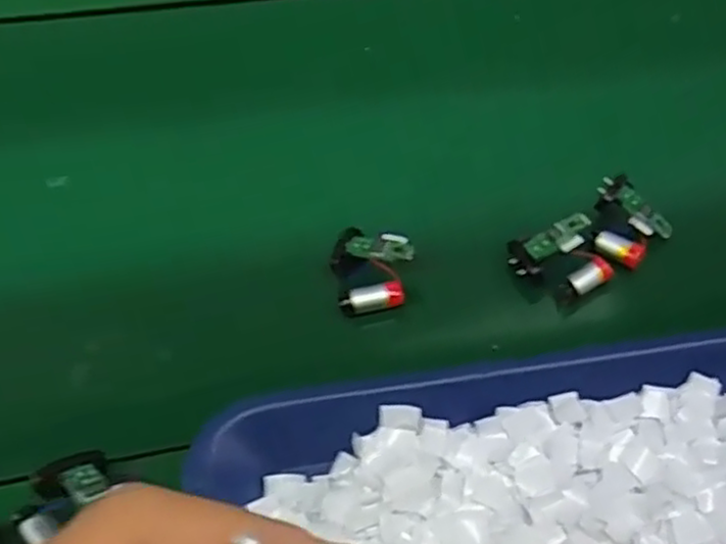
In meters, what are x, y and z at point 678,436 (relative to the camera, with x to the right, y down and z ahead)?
(0.166, 0.087, 0.354)

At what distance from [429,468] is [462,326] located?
272 mm

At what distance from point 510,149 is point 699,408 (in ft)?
0.95

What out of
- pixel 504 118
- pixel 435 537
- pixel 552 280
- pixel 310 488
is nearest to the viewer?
pixel 435 537

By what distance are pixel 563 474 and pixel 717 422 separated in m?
0.09

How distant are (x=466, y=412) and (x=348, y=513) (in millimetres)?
79

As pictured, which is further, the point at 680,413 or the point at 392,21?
the point at 392,21

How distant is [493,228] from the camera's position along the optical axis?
0.61 meters

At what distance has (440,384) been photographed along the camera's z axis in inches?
15.06

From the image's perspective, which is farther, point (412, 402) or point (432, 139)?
point (432, 139)

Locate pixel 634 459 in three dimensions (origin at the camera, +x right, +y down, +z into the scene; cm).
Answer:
(14.0, 9.8, 35.2)

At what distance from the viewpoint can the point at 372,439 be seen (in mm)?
386

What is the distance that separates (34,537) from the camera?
1.293ft

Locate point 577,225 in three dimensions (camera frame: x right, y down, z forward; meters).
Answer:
(0.135, -0.031, 0.447)

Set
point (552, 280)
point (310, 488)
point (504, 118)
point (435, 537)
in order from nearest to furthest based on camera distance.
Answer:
point (435, 537) < point (310, 488) < point (552, 280) < point (504, 118)

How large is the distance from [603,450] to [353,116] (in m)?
0.37

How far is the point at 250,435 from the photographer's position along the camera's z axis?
1.243ft

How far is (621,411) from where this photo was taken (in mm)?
371

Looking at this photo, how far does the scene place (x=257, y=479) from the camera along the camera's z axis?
38.8 cm

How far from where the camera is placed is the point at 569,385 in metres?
0.38

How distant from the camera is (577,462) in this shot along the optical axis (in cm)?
36.0

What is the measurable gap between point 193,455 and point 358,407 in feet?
0.27
